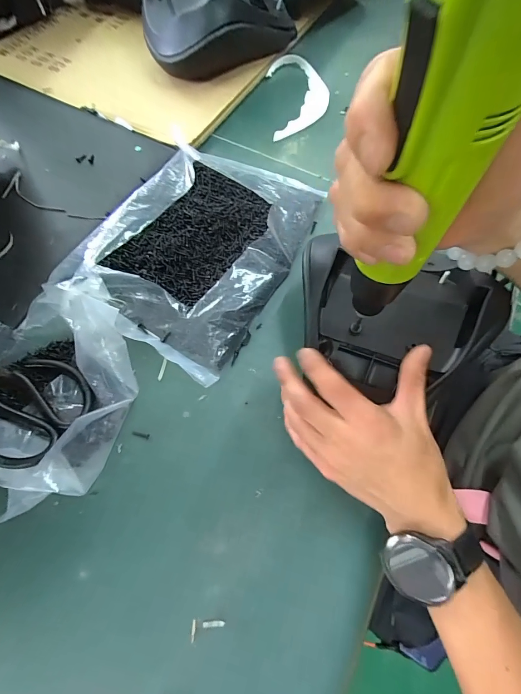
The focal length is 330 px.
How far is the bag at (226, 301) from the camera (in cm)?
39.5
